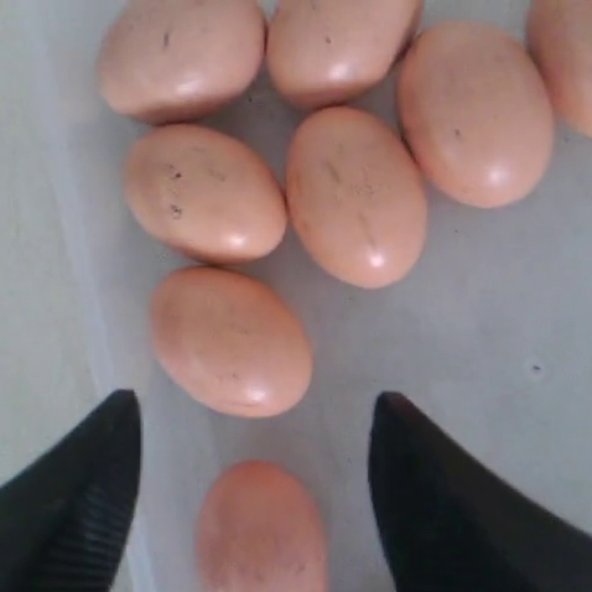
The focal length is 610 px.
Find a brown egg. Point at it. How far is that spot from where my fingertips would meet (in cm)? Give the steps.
Where the fingertips would meet: pixel (260, 434), depth ≈ 12.0 cm
Brown egg: pixel (259, 526), depth ≈ 18.0 cm
Forward = object depth - fingertip depth = 18.0 - 12.0 = 6.0 cm
Right of the fingertips ≈ 0.0 cm
Down from the fingertips ≈ 4.3 cm
Straight-line distance = √(forward² + right² + down²) = √(6.0² + 0.0² + 4.3²) = 7.4 cm
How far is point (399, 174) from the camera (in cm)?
18.0
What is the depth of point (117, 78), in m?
0.19
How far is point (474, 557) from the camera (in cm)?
7.1
